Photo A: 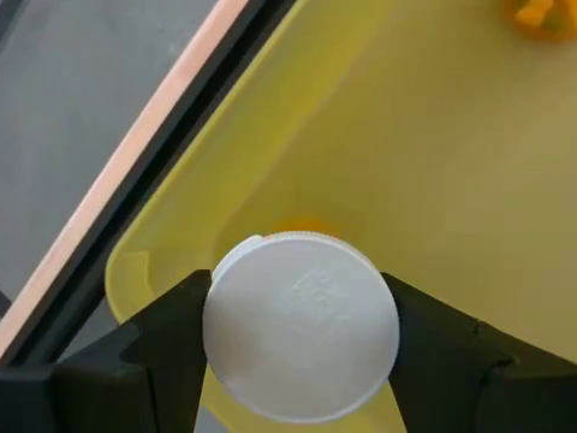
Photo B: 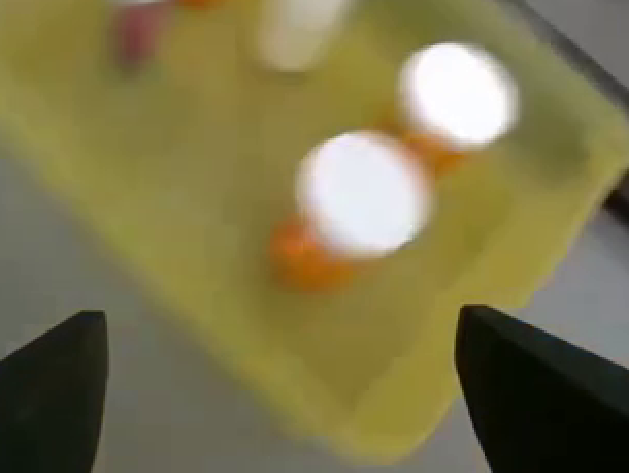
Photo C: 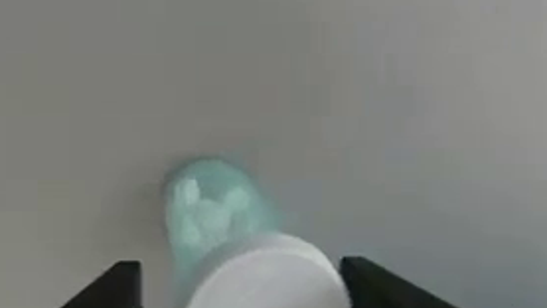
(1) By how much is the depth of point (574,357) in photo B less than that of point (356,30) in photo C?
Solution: 2.1 inches
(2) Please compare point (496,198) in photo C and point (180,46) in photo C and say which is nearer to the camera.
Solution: point (180,46) in photo C
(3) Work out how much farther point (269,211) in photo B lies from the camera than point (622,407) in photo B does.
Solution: 8.6 inches
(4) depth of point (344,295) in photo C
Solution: 3.5 inches
